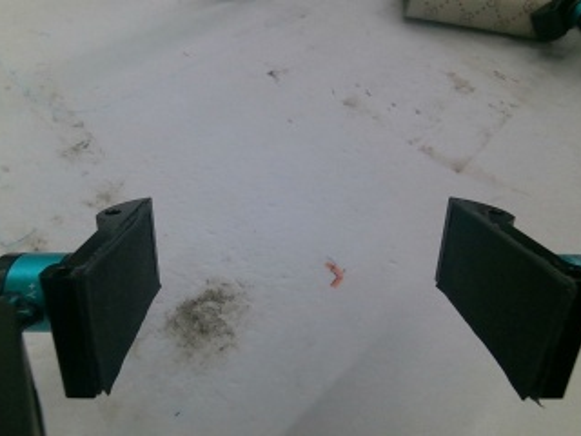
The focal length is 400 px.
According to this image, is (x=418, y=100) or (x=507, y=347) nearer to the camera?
(x=507, y=347)

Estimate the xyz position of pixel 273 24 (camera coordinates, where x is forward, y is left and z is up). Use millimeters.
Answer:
(277, 13, 136)

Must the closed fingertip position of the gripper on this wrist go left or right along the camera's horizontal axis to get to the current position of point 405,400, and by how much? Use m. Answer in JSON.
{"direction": "right", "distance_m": 0.037}

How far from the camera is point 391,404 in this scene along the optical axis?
13.5 cm

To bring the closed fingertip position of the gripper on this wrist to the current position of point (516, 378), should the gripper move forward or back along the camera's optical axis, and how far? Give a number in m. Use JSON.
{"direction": "back", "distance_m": 0.033}

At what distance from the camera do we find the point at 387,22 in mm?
293

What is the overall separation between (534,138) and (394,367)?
16.2 centimetres

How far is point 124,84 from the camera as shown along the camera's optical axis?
0.222 m

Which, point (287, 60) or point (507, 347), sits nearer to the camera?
point (507, 347)

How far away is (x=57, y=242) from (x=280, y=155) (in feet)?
0.360

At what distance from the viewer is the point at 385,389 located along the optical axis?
0.138 metres

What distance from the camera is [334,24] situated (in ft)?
0.933

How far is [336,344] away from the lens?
145 millimetres

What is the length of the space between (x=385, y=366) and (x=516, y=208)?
10.7cm

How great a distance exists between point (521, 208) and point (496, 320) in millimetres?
129

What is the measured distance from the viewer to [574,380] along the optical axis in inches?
5.80

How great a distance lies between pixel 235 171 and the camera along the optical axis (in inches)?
7.49

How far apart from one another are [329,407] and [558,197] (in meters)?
0.156

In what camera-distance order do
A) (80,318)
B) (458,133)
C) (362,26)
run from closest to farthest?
(80,318)
(458,133)
(362,26)

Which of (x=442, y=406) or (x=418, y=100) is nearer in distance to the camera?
(x=442, y=406)

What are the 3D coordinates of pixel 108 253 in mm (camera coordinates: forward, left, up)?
(75, 36, -7)

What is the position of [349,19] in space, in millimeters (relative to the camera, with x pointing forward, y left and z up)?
(291, -43, 146)

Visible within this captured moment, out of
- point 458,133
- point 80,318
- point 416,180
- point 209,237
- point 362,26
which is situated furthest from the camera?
point 362,26

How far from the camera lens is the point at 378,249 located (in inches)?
6.77

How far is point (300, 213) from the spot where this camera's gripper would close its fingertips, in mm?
66

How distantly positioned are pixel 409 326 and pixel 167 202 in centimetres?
11.4

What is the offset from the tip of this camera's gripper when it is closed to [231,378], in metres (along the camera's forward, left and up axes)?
(0.020, 0.022, -0.048)
